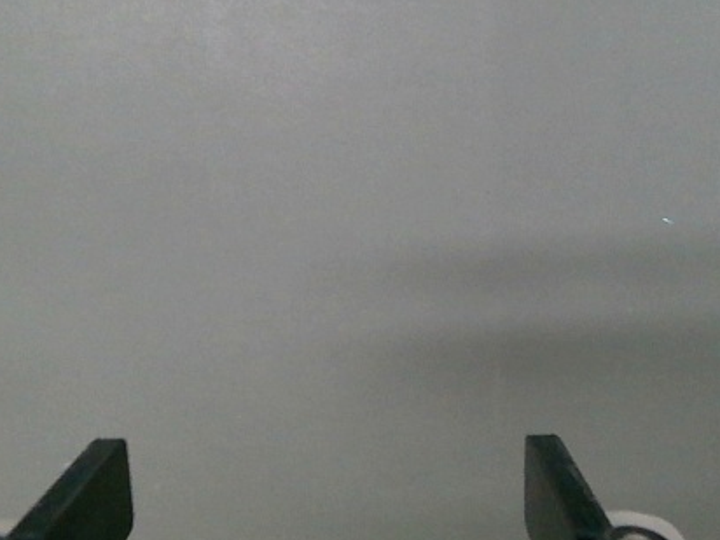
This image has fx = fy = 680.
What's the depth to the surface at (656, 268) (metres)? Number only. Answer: 0.546
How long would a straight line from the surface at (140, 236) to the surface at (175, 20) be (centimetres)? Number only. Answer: 17.6
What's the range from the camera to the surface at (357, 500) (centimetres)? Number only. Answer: 61.1
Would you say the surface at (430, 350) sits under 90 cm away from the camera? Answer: Yes
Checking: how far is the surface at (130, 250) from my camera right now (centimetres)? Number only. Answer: 56.3
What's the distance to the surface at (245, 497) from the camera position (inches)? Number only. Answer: 24.2
